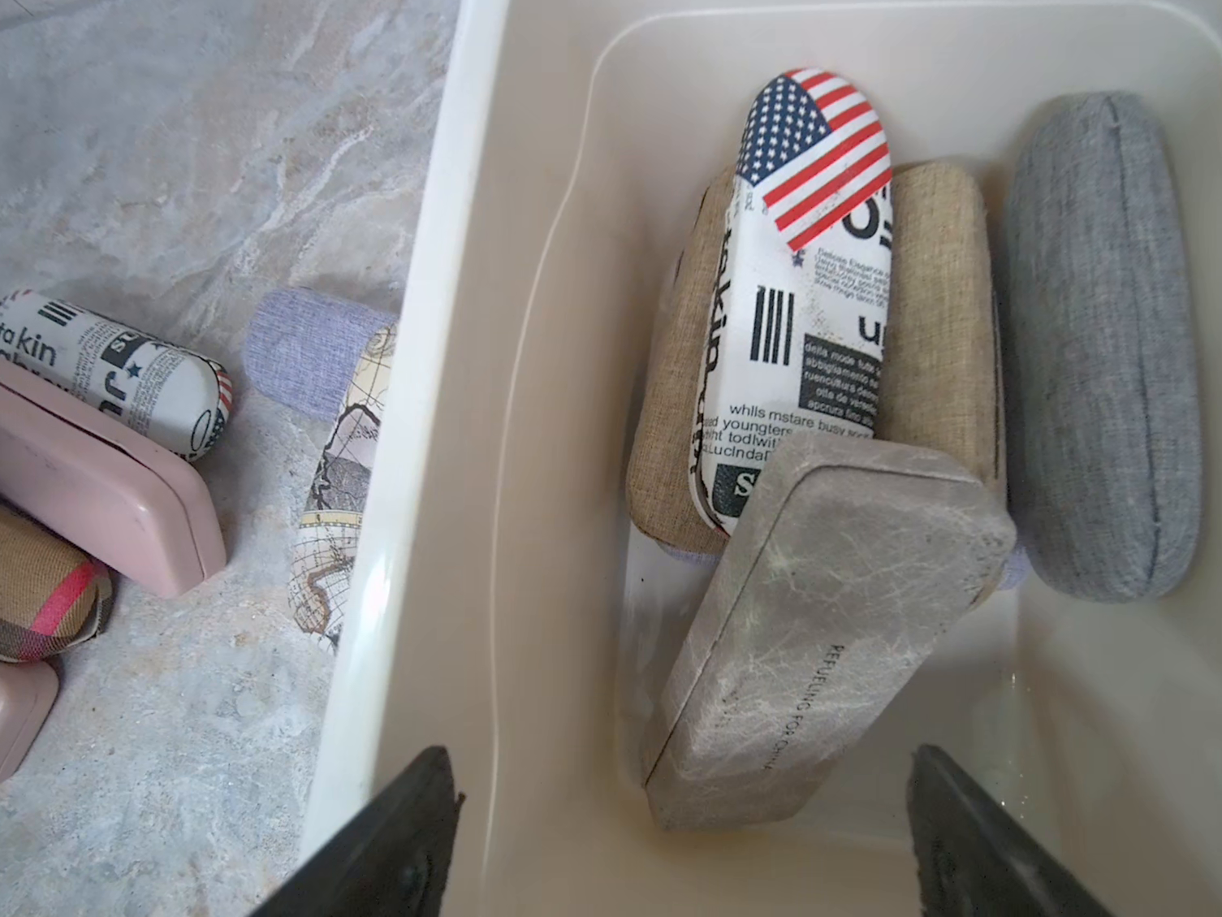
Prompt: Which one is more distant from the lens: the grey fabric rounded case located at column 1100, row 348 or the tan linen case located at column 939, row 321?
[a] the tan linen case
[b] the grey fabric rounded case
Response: a

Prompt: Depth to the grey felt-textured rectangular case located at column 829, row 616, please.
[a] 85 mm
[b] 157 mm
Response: b

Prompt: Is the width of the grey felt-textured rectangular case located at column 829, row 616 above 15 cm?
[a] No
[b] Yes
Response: a

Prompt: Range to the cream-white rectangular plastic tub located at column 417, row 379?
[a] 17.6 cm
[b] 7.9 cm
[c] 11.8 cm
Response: c

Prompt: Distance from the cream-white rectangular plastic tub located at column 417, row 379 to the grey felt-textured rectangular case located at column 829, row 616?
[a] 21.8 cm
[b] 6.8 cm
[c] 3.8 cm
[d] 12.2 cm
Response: d

